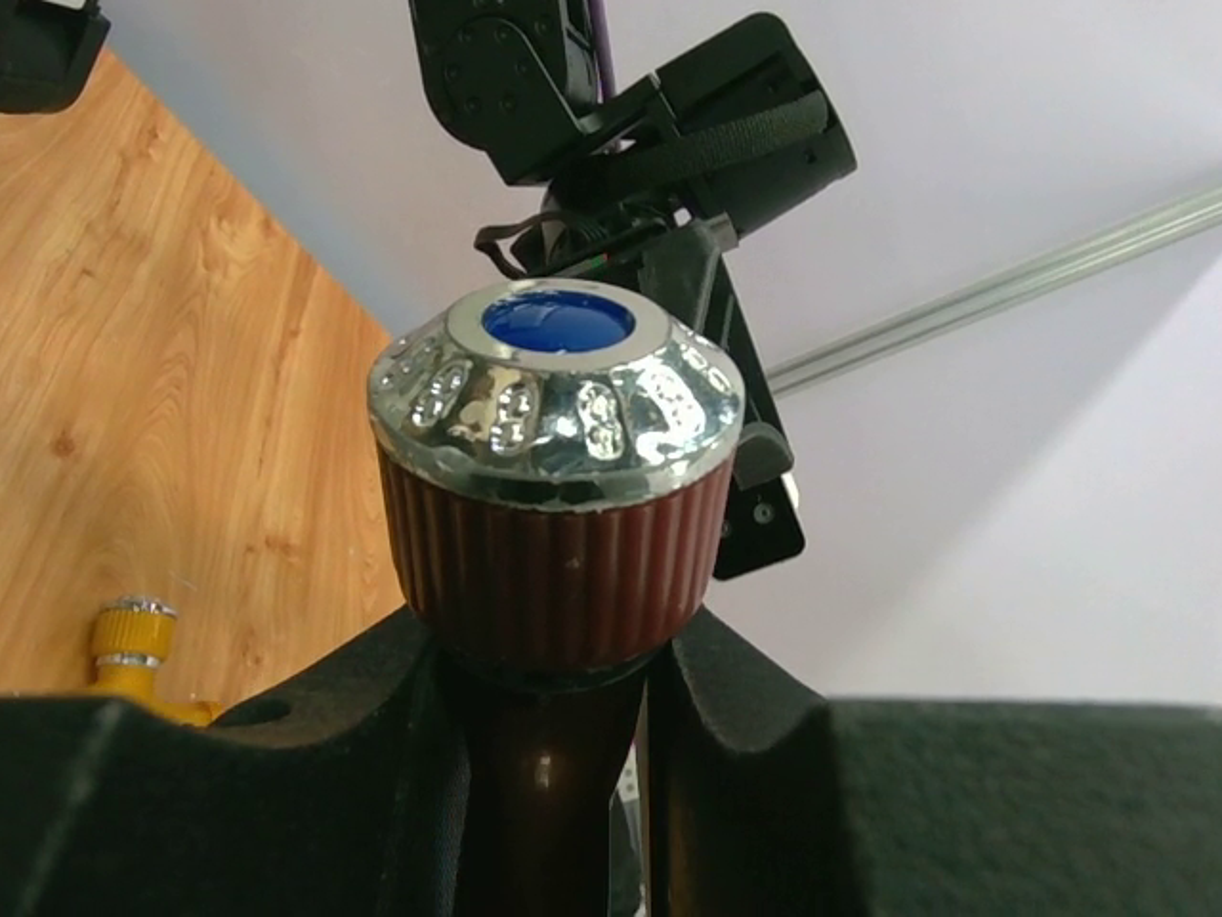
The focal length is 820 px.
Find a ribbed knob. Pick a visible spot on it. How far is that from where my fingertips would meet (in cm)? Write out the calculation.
Where the fingertips would meet: at (566, 562), depth ≈ 14.9 cm
Ribbed knob: at (554, 400), depth ≈ 7.2 cm
Ahead = object depth − fingertip depth = 7.2 − 14.9 = -7.7 cm
Right of the fingertips ≈ 0.2 cm
Down from the fingertips ≈ -2.4 cm
Straight-line distance = √(ahead² + right² + down²) = √((-7.7)² + 0.2² + (-2.4)²) = 8.1 cm
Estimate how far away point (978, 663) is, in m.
0.761
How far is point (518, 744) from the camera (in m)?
0.094
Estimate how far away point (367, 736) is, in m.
0.066
